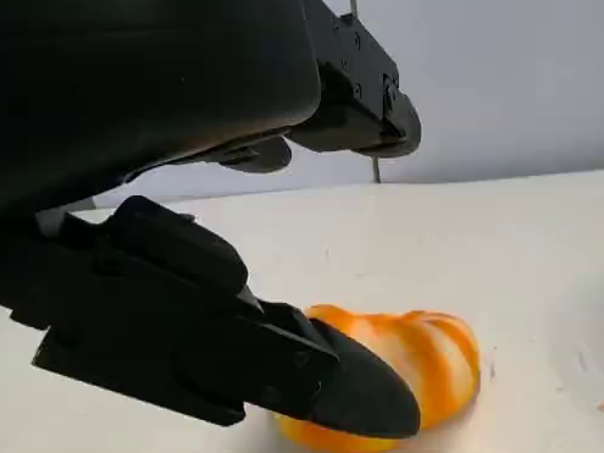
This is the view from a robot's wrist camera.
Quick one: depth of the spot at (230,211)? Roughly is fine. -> 56 cm
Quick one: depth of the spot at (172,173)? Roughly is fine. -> 61 cm
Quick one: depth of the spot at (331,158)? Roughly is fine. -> 55 cm
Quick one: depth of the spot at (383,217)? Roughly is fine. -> 46 cm
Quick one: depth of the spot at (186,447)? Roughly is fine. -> 25 cm
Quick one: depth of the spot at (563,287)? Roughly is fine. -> 31 cm
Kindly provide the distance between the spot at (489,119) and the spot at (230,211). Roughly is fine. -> 30 cm
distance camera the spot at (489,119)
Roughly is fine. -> 49 cm
